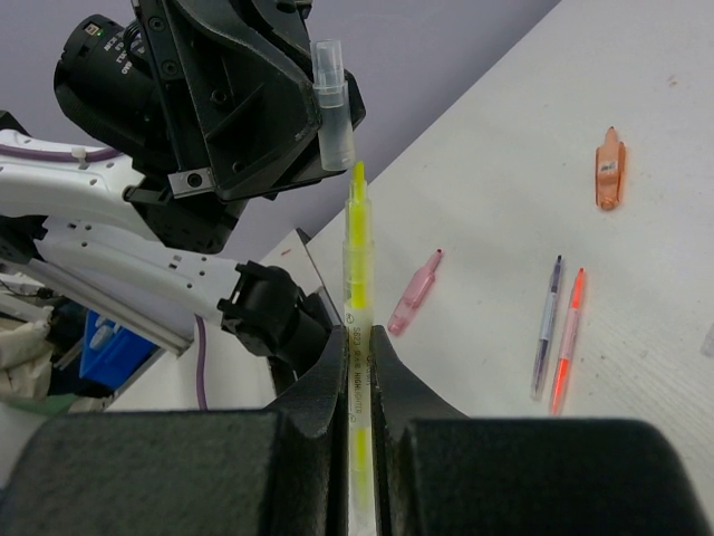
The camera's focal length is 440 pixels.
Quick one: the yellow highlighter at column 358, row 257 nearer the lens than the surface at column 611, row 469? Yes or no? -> no
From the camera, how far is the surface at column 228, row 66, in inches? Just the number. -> 6.5
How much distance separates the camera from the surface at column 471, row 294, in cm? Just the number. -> 47.1
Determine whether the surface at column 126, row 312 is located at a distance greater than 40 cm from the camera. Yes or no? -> yes
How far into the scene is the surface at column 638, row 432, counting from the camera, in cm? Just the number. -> 3.5
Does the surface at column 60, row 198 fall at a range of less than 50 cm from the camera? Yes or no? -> yes
